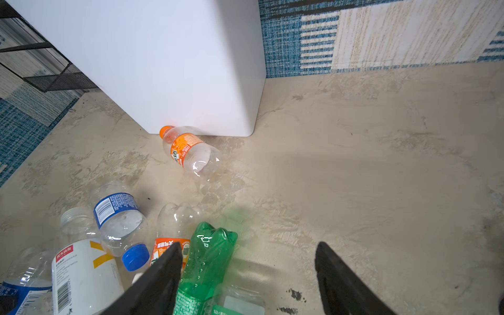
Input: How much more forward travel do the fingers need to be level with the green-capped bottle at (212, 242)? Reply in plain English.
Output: The forward offset of the green-capped bottle at (212, 242) from the gripper's fingertips along the approach axis is 8.4 cm.
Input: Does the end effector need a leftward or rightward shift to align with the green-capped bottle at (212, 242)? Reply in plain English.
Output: Relative to my fingers, the green-capped bottle at (212, 242) is on my left.
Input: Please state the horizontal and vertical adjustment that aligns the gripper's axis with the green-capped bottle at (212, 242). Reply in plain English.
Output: The in-plane displacement from the gripper axis to the green-capped bottle at (212, 242) amounts to 4.2 cm left and 9.4 cm down.
